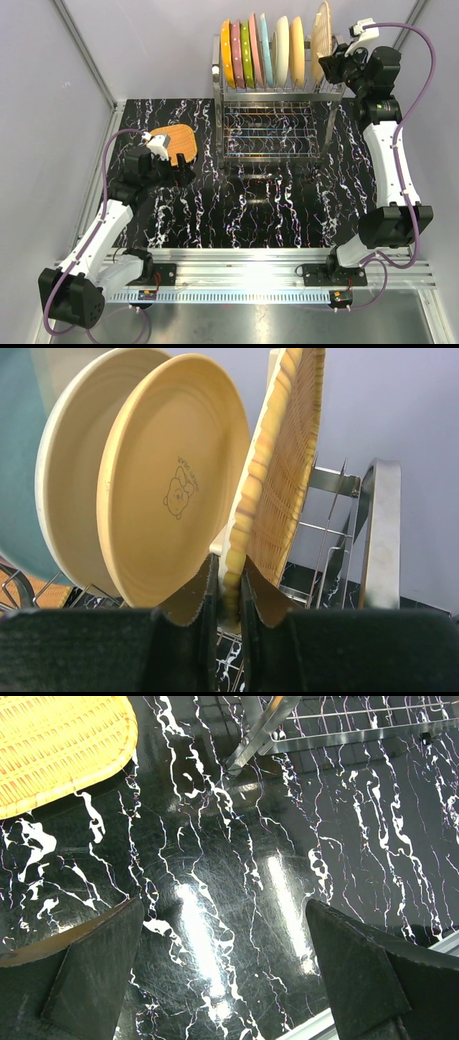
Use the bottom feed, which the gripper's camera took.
From the wrist camera, does the woven plate at pixel x=58, y=746 show up left or right of the gripper?
1) left 2) right
=> 1)
The rack leg at pixel x=261, y=728 sits on which side of the fingers, left or right?
1) right 2) left
=> 1)
How far does the arm still need to advance before the fingertips are even with the woven plate at pixel x=58, y=746?
1) 178 millimetres 2) 114 millimetres 3) 46 millimetres 4) 73 millimetres
=> 1)
Does the TCP fall short of the rack leg at pixel x=261, y=728 after 400 millimetres along its heading?
1) Yes 2) No
=> 2)
